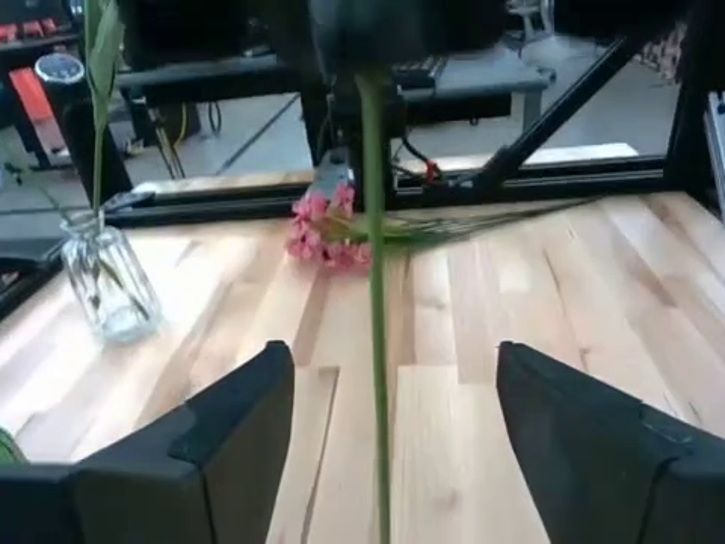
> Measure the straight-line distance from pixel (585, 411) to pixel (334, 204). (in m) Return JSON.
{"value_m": 0.473}
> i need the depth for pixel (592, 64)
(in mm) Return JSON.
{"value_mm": 516}
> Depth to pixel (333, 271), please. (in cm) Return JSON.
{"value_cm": 50.1}
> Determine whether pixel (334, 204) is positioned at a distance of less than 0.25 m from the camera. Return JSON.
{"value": false}
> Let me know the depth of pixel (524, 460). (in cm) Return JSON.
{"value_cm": 9.3}
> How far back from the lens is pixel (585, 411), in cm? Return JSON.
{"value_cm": 7.3}
